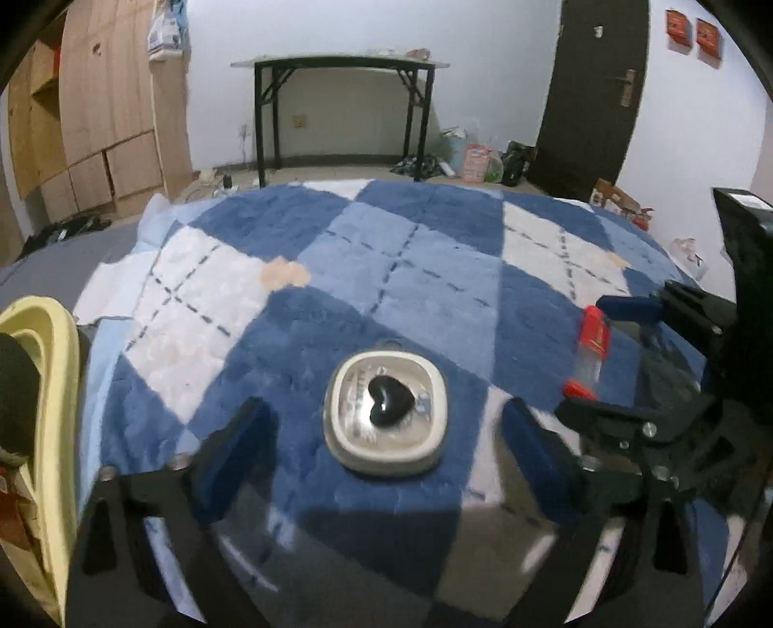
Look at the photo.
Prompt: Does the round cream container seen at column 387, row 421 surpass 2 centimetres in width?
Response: yes

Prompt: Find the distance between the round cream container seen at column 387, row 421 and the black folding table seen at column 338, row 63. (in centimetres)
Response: 165.1 centimetres

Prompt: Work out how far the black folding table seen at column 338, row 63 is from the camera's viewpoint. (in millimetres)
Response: 1072 millimetres

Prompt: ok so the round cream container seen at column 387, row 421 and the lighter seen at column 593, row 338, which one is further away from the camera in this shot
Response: the lighter

